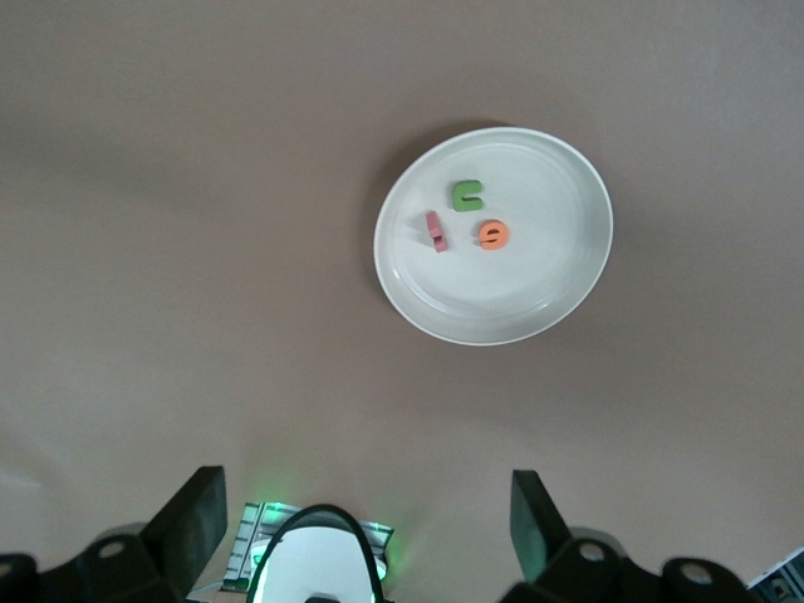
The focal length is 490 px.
The span of the beige plate at column 553, row 283 from edge to edge is twenty centimetres.
The range from the camera to the beige plate at column 553, row 283 is forty-four centimetres.
